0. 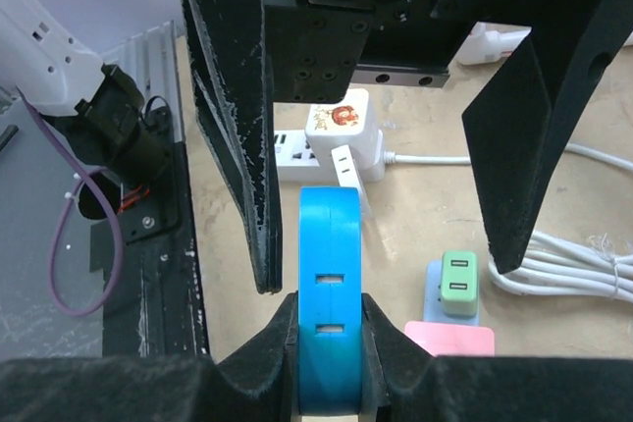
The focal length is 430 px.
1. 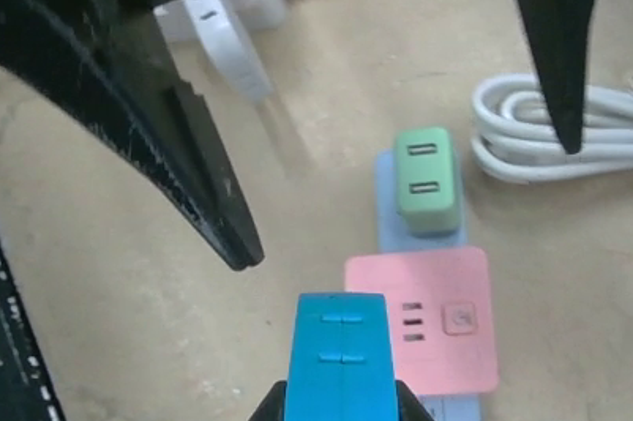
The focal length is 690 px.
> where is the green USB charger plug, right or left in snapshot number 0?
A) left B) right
B
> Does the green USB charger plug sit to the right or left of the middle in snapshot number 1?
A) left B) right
B
